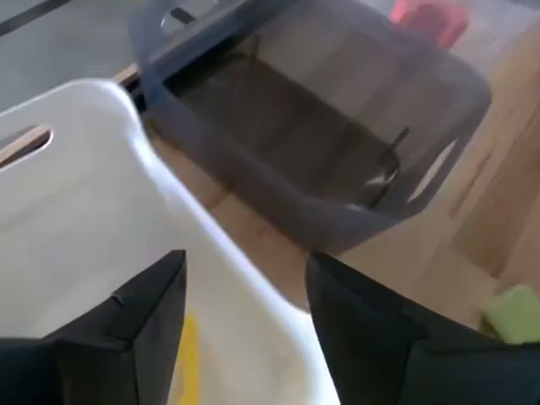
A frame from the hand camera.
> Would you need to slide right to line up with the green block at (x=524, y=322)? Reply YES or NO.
YES.
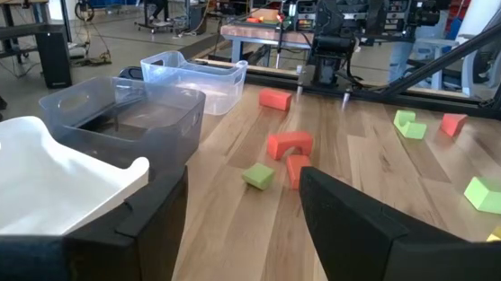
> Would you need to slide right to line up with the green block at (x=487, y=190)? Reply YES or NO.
YES.
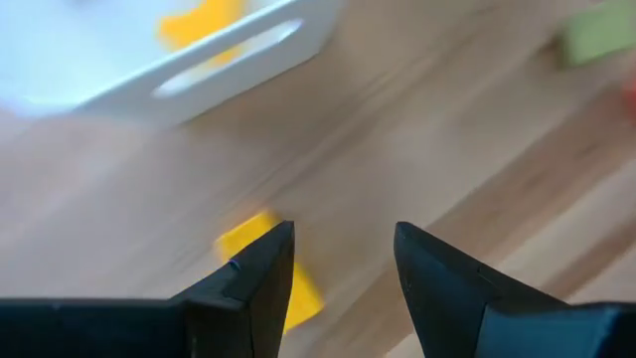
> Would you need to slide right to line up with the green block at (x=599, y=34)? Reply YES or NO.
YES.
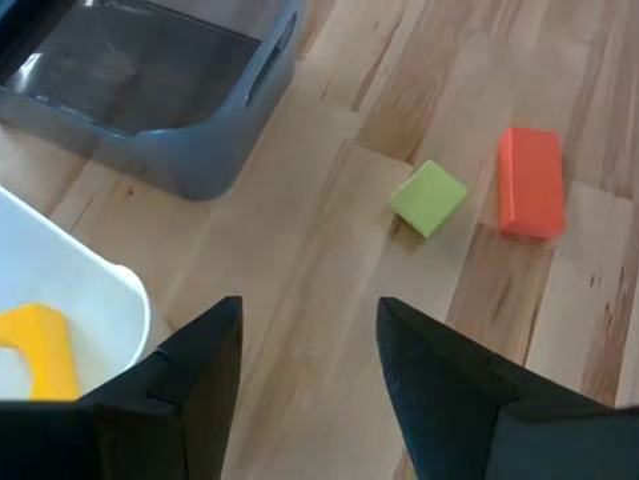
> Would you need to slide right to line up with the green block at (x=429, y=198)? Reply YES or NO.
YES.
